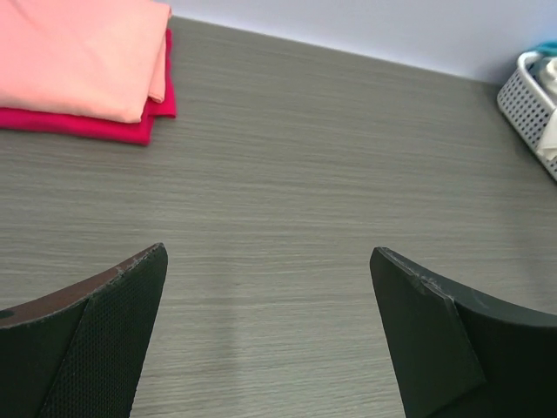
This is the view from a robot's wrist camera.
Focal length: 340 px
### Which way is the cloth at <82, 58>, left or right of the gripper jaws?
left

### what depth is the cloth at <82, 58> at
approximately 39.0 cm

